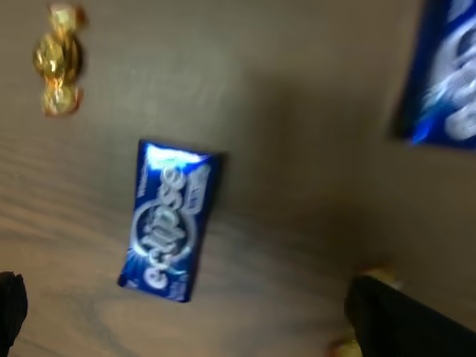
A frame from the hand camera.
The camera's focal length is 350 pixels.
Question: what's the forward distance to the gold wrapped candy at column 56, row 60 from the fingertips along the approach axis
(in inches)
Answer: 4.9 in

Question: In gripper-forward terms, how far away is the blue candy pack at column 168, row 219 from the tips, in inches?
Answer: 3.0 in

Question: Please check if the fingers are aligned to the blue candy pack at column 168, row 219 within 0.9 in. Yes or no?
Answer: no

Question: The gold wrapped candy at column 56, row 60 sideways from the fingers: how far, in inches?
Answer: left 3.3 in

